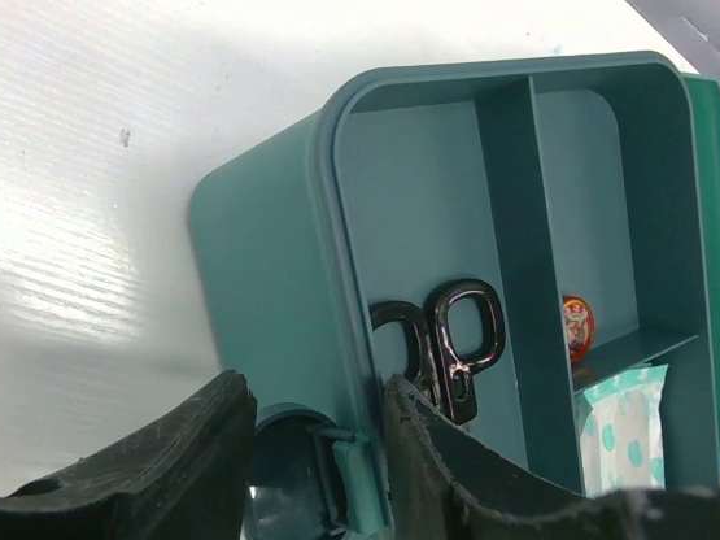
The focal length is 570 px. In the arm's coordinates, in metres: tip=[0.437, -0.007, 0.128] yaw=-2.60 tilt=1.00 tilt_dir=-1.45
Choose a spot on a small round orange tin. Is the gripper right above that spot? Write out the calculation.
Small round orange tin: at (583, 314)
Going straight down, the gripper lands at: (315, 380)
Offset right in the picture ≈ 0.141 m
Offset up in the picture ≈ 0.017 m
Picture right, in the arm's axes = (cos(yaw), sin(yaw)) = (cos(-2.60), sin(-2.60)) = (-0.857, -0.516)
Picture up, in the arm's axes = (-sin(yaw), cos(yaw)) = (0.516, -0.857)
Move = offset right · picture right + offset up · picture up = 0.141 · (-0.857, -0.516) + 0.017 · (0.516, -0.857) = (-0.112, -0.087) m
New position = tip + move = (0.437, -0.007) + (-0.112, -0.087) = (0.325, -0.094) m
Distance to move = √((-0.112)² + (-0.087)²) = 0.142 m
Lined up (within 0.02 m)? 0.142 ≥ 0.02, so no
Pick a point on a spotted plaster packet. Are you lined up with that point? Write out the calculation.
Spotted plaster packet: at (618, 403)
Going straight down, the gripper lands at: (315, 380)
Offset right in the picture ≈ 0.149 m
Offset up in the picture ≈ -0.020 m
Picture right, in the arm's axes = (cos(yaw), sin(yaw)) = (cos(-2.60), sin(-2.60)) = (-0.857, -0.516)
Picture up, in the arm's axes = (-sin(yaw), cos(yaw)) = (0.516, -0.857)
Move = offset right · picture right + offset up · picture up = 0.149 · (-0.857, -0.516) + (-0.020) · (0.516, -0.857) = (-0.138, -0.060) m
New position = tip + move = (0.437, -0.007) + (-0.138, -0.060) = (0.299, -0.067) m
Distance to move = √((-0.138)² + (-0.060)²) = 0.150 m
Lined up (within 0.02 m)? 0.150 ≥ 0.02, so no
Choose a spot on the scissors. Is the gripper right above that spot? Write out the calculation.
Scissors: at (441, 370)
Going straight down, the gripper lands at: (315, 380)
Offset right in the picture ≈ 0.057 m
Offset up in the picture ≈ -0.002 m
Picture right, in the arm's axes = (cos(yaw), sin(yaw)) = (cos(-2.60), sin(-2.60)) = (-0.857, -0.516)
Picture up, in the arm's axes = (-sin(yaw), cos(yaw)) = (0.516, -0.857)
Move = offset right · picture right + offset up · picture up = 0.057 · (-0.857, -0.516) + (-0.002) · (0.516, -0.857) = (-0.050, -0.028) m
New position = tip + move = (0.437, -0.007) + (-0.050, -0.028) = (0.387, -0.035) m
Distance to move = √((-0.050)² + (-0.028)²) = 0.057 m
Lined up (within 0.02 m)? 0.057 ≥ 0.02, so no
